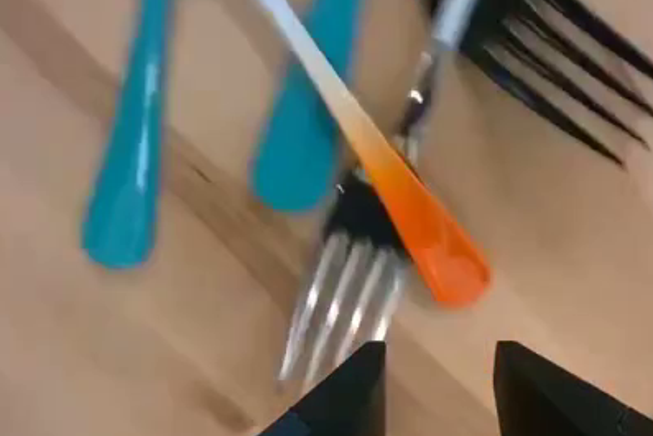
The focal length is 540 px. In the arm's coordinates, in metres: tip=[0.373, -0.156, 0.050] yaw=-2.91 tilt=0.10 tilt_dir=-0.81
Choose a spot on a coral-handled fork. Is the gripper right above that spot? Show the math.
Coral-handled fork: pixel (408, 224)
Where the gripper would land: (449, 303)
Error right in the image ≈ -0.012 m
Error up in the image ≈ 0.023 m
Image right, in the arm's axes = (cos(yaw), sin(yaw)) = (cos(-2.91), sin(-2.91)) = (-0.973, -0.230)
Image up, in the arm's axes = (-sin(yaw), cos(yaw)) = (0.230, -0.973)
Move = error right × image right + error up × image up = -0.012 × (-0.973, -0.230) + 0.023 × (0.230, -0.973) = (0.017, -0.020) m
Goal = tip + move = (0.373, -0.156) + (0.017, -0.020) = (0.390, -0.176) m
Length of the move = √(0.017² + (-0.020)²) = 0.026 m
Lined up (within 0.02 m)? 0.026 ≥ 0.02, so no
